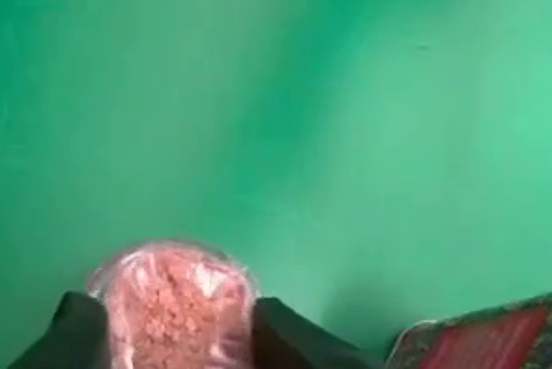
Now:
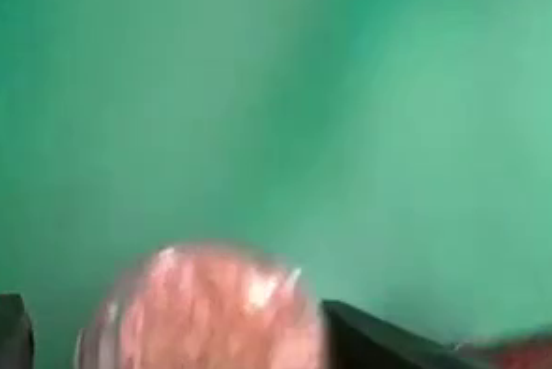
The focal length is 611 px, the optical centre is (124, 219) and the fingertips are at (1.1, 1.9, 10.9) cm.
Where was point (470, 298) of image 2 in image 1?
[412, 285]
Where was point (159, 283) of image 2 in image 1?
[132, 275]
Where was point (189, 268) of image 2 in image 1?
[155, 263]
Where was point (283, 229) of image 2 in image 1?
[252, 224]
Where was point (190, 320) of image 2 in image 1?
[155, 306]
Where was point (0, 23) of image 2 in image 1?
[5, 36]
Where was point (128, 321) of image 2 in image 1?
[110, 305]
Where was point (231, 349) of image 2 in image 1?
[188, 330]
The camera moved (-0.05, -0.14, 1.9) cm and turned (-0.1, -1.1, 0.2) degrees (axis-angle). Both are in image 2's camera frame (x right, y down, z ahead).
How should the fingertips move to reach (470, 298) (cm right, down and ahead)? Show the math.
Match in image 1: (412, 285)
Lens distortion: small
Corrected for the turn = (412, 285) rotated by (0.1, 1.1, -0.2) degrees = (427, 283)
Disparity in x = 427 − 470 = -43 px
Pixels from centre = 427 − 124 = 303 px
Depth = (focal length × move right − pixels from centre × move ahead) ÷ disparity = (611 × (-0.05) − 303 × 1.9) ÷ (-43) = (-30.55 − 575.7) ÷ (-43) = -606.25 ÷ (-43) = 14.1 cm
Right of the camera = (x − centre x) × depth ÷ focal length = (470 − 124) × 14.1 ÷ 611 = 8.0 cm
Down from the camera = (y − centre y) × depth ÷ focal length = (298 − 219) × 14.1 ÷ 611 = 1.8 cm
From the fingertips = (right, down, depth) − fingertips = (8.0, 1.8, 14.1) − (1.1, 1.9, 10.9) = (6.9, -0.1, 3.2) cm
Between the fingers? no
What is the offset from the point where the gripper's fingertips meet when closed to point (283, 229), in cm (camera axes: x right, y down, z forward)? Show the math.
Match in image 1: (252, 224)
Lens distortion: small
Corrected for the turn = (252, 224) rotated by (0.1, 1.1, -0.2) degrees = (264, 222)
Disparity in x = 264 − 283 = -19 px
Pixels from centre = 264 − 124 = 140 px
Depth = (focal length × move right − pixels from centre × move ahead) ÷ disparity = (611 × (-0.05) − 140 × 1.9) ÷ (-19) = (-30.55 − 266) ÷ (-19) = -296.55 ÷ (-19) = 15.6 cm
Right of the camera = (x − centre x) × depth ÷ focal length = (283 − 124) × 15.6 ÷ 611 = 4.1 cm
Down from the camera = (y − centre y) × depth ÷ focal length = (229 − 219) × 15.6 ÷ 611 = 0.3 cm
From the fingertips = (right, down, depth) − fingertips = (4.1, 0.3, 15.6) − (1.1, 1.9, 10.9) = (3.0, -1.6, 4.7) cm
Between the fingers? no
